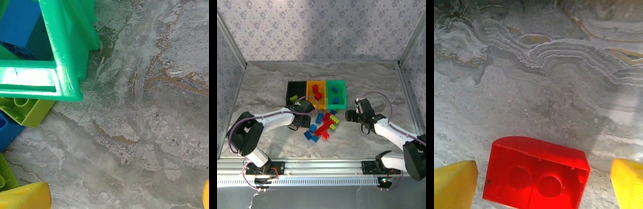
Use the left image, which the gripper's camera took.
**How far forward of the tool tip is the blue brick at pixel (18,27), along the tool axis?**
9.2 cm

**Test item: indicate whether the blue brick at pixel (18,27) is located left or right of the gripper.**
Left

